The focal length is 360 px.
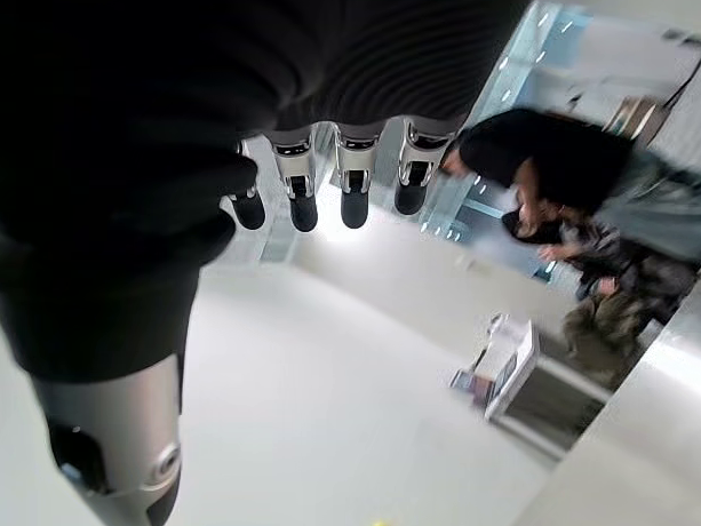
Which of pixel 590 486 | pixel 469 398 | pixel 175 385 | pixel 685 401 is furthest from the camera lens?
pixel 469 398

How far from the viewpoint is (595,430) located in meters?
0.51

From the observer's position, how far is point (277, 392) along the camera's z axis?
1.26 metres

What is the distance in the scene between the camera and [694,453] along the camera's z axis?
303 mm

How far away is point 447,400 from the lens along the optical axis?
1.66 meters

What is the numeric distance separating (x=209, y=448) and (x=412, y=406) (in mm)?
850

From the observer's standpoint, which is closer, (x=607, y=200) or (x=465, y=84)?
(x=465, y=84)

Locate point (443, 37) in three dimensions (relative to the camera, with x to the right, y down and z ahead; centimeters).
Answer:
(1.6, -3.9, 6.6)

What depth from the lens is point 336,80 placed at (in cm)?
6.9

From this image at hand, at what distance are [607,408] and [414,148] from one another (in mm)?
557

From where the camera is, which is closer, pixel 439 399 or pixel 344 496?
pixel 344 496

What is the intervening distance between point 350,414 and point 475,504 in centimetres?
47.6

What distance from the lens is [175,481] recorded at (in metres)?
0.07

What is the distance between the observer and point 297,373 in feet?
4.59

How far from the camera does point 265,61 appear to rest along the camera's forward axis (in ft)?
0.17

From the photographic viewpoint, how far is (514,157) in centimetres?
120.1

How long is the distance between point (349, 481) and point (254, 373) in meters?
0.50

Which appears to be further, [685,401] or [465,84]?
[685,401]

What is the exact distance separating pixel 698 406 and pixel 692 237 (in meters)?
0.96

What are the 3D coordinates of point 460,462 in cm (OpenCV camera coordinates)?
(39.5, 72.2, 130.9)

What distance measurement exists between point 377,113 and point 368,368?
163.7 cm

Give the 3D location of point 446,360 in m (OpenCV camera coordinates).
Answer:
(0.535, 0.549, 2.037)

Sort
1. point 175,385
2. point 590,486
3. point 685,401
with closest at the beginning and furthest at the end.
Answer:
1. point 175,385
2. point 685,401
3. point 590,486
